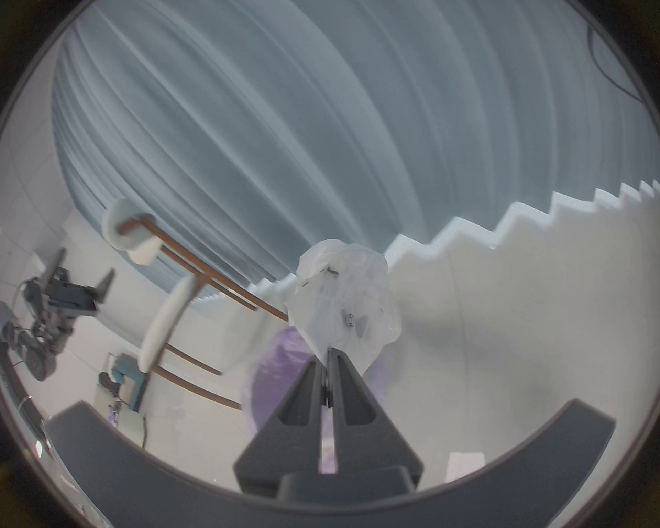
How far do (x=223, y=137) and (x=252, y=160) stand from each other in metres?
0.111

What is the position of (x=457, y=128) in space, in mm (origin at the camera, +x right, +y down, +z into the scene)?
(292, -309, 285)

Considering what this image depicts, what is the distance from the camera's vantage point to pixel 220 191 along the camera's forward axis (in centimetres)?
55.9

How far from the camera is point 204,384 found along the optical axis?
0.835 metres

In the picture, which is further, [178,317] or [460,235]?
[460,235]

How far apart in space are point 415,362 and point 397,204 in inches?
17.36

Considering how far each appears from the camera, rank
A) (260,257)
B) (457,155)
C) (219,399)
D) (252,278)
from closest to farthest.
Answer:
(457,155) < (219,399) < (260,257) < (252,278)

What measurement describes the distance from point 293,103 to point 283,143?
0.143 meters

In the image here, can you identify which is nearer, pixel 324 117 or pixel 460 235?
pixel 324 117

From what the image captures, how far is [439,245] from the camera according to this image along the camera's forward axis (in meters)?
0.542

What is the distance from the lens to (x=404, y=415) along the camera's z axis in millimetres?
314

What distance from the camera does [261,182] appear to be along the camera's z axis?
0.492m

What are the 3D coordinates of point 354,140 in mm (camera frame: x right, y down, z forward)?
(66, -327, 408)

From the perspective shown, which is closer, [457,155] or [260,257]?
[457,155]

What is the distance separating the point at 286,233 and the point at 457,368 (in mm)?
740

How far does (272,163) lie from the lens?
1.595 ft

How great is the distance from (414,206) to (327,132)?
0.299 metres

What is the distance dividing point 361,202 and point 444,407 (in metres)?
0.566

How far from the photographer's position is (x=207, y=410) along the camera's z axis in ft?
2.206

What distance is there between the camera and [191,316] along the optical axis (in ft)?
5.976

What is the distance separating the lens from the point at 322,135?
0.387 meters

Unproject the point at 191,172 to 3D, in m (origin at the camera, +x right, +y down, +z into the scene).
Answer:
(-0.485, -0.325, 0.484)

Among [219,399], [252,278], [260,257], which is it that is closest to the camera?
[219,399]
